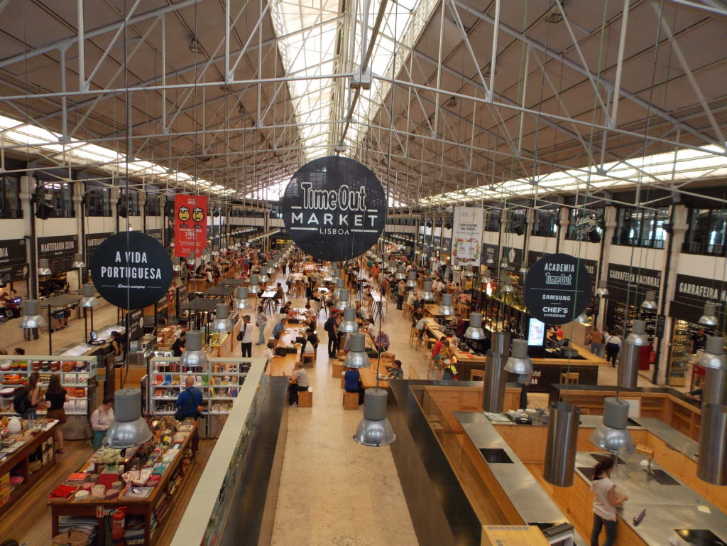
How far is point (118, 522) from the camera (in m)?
5.711
